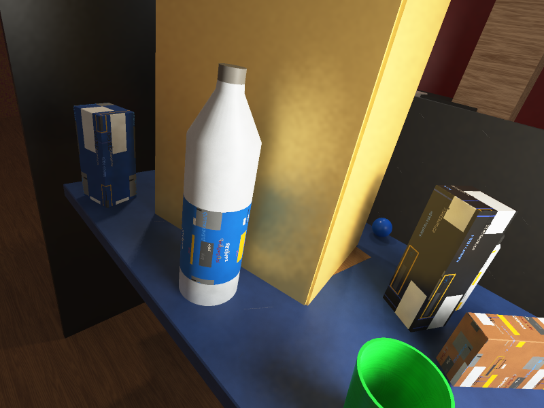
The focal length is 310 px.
Compared with the ball at (381,227), is the box at (445,254) farther from the camera? (Y/N)
N
Is the separation between the spot at pixel (243,162) and the camera under 10 in? (Y/N)
N
Estimate how far from the lens the spot at pixel (13,261) is.
55.2 in
What is the Euclidean distance between the box at (445,254) and the ball at (381,227)?
10.4 in
Is the spot at pixel (267,160) nearer to the point the photo was taken from than the bottle at (217,191)? (Y/N)
N
Camera-to-spot at pixel (445,328) range?
19.1 in
